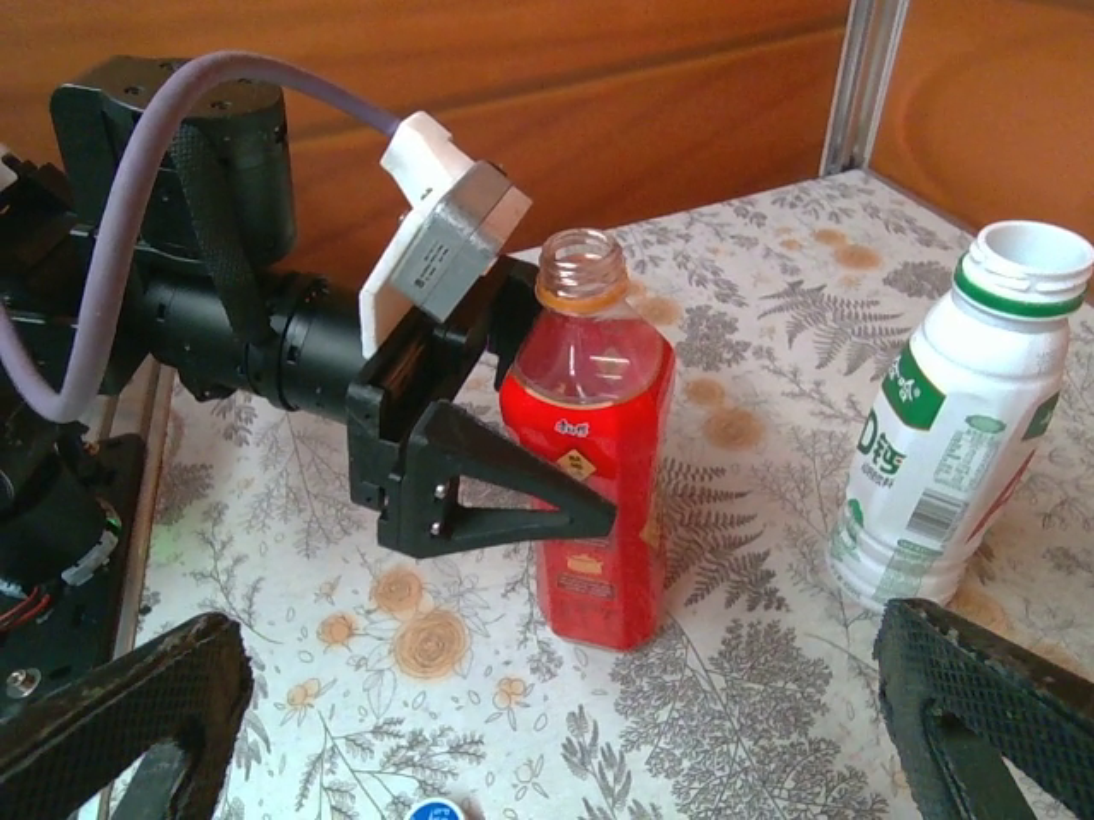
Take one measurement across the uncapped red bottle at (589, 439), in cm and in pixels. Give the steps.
Actual span ≈ 5.5 cm
Edge pixels: (512, 434), (661, 444)
Span in pixels = sqrt((661 - 512)^2 + (444 - 434)^2) = 149 px
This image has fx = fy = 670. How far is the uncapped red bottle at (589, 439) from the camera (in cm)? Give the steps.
Distance from the camera = focal length * actual span / span in pixels = 670 * 5.5 / 149 = 24.7 cm
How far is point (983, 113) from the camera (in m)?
0.606
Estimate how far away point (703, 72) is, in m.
0.669
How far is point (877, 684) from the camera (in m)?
0.318
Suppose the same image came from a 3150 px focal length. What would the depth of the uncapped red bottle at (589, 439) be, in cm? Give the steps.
Distance from the camera = focal length * actual span / span in pixels = 3150 * 5.5 / 149 = 116.3 cm
